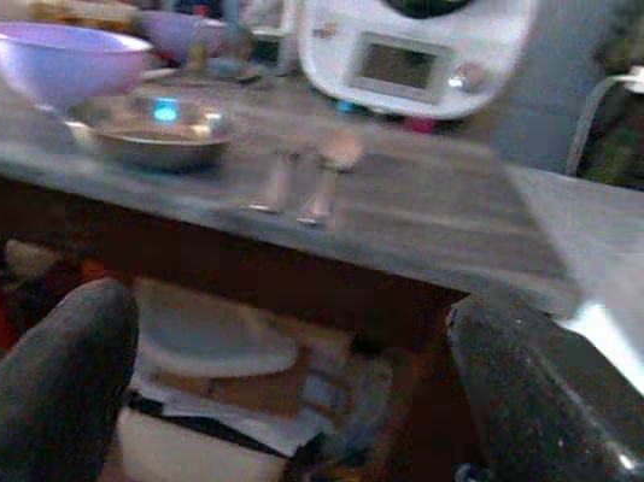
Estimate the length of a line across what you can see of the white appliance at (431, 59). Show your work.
Real size ≈ 28.6 cm
Opposite edges: (302, 59), (519, 59)
Size in pixels = 519 - 302 = 217 px
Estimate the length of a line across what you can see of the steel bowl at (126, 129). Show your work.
Real size ≈ 12.9 cm
Opposite edges: (67, 123), (229, 141)
Size in pixels = sqrt((229 - 67)^2 + (141 - 123)^2) = 163 px
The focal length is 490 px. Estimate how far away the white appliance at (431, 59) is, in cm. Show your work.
Distance = focal length * real size / size in pixels = 490 * 28.6 / 217 = 64.6 cm
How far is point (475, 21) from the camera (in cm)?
64.3
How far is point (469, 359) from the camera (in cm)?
9.2
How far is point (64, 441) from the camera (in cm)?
6.7
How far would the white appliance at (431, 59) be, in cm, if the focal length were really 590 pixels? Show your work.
Distance = focal length * real size / size in pixels = 590 * 28.6 / 217 = 77.8 cm
